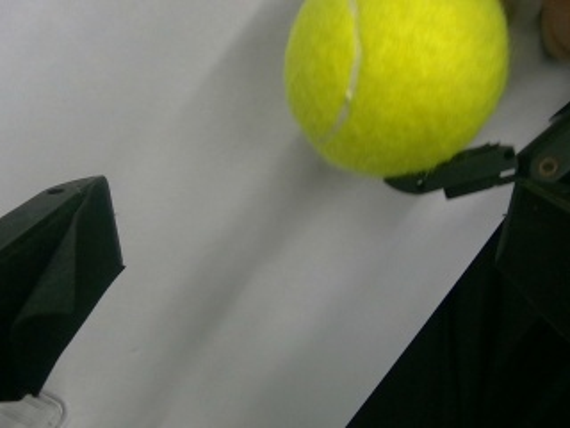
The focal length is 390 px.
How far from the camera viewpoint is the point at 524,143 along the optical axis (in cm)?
19.4

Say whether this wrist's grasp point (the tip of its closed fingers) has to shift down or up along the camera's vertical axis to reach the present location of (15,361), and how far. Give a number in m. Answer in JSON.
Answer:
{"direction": "down", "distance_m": 0.027}

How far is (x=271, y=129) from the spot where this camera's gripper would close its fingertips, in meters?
0.083

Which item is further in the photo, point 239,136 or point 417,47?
point 239,136

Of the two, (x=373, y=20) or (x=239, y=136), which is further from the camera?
(x=239, y=136)

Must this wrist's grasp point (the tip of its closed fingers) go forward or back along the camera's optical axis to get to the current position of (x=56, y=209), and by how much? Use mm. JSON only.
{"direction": "back", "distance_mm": 40}

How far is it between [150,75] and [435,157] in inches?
5.08

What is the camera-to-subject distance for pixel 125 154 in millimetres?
176

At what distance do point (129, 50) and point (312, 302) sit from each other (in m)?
0.144

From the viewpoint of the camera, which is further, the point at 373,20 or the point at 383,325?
the point at 383,325

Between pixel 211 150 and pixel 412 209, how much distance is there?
103 mm

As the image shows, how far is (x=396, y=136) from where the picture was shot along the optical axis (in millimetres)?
105

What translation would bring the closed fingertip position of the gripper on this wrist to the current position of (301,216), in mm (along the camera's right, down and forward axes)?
(2, 6, 81)

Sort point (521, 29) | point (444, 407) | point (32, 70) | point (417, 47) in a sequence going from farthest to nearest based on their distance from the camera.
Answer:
point (444, 407)
point (521, 29)
point (32, 70)
point (417, 47)

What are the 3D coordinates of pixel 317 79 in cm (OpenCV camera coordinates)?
(0.9, -3.6, 10.4)

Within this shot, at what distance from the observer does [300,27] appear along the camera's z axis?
107 mm

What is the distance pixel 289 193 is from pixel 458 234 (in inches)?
3.56

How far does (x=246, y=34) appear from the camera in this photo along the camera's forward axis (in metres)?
0.175

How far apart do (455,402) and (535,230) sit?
0.619 feet

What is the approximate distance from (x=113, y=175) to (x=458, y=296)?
0.187m

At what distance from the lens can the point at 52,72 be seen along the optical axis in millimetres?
169

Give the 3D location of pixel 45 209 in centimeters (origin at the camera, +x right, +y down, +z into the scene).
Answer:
(-4.2, -0.1, 6.8)

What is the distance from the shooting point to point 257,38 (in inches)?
6.92

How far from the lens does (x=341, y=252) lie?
0.631 ft

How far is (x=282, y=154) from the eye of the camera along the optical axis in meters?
0.184

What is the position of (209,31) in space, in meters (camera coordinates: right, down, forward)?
(-0.034, -0.082, 0.173)

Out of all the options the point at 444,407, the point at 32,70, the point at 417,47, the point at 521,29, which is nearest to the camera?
the point at 417,47
